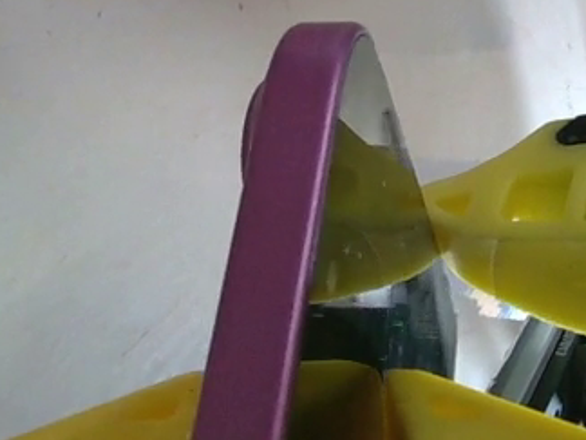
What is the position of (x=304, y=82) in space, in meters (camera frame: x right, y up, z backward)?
(0.001, 0.013, -0.064)

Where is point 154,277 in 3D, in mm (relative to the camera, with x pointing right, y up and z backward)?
(-33, -13, -171)

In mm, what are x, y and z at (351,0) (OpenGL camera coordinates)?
(19, 73, -231)

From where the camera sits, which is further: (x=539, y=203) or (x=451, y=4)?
(x=451, y=4)

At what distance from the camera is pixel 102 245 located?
0.158 metres

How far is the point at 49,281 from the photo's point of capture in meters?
0.148

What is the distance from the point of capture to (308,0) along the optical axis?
212mm

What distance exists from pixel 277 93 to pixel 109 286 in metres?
0.108

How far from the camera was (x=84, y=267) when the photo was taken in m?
0.155

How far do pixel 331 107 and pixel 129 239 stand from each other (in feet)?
0.359

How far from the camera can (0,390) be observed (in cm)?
14.2

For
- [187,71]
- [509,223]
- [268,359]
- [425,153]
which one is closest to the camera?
[268,359]

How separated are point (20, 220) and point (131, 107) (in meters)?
0.036

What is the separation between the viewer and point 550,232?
11.7 cm

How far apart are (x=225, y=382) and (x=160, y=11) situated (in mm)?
128

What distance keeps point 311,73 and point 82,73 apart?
0.325ft

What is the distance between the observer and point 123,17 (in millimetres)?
157

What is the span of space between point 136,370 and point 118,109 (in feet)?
0.199

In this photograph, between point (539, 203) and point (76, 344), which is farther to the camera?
point (76, 344)

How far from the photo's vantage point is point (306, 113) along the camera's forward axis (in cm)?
6.3

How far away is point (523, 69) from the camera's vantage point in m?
0.361

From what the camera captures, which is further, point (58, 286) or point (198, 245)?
point (198, 245)

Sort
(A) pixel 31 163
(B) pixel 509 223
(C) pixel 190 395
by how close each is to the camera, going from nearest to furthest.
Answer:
(C) pixel 190 395
(B) pixel 509 223
(A) pixel 31 163
